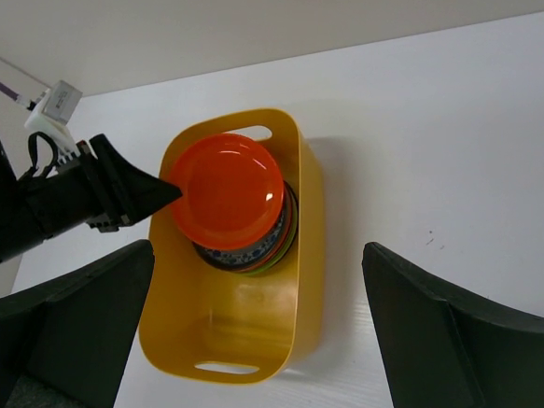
Prompt: How far is the bin floor at (x=244, y=307) from me, looking through this camera, in meters?
Response: 0.509 metres.

Prompt: Which is closer: the surface at (x=201, y=13), the surface at (x=435, y=251)?
Response: The surface at (x=435, y=251).

Prompt: From where this photo was taken, how far away is the surface at (x=141, y=300), in meters?
Response: 0.137 metres.

Prompt: depth from camera for the orange plate at (x=228, y=191)
Use meters.
Response: 0.454 metres.

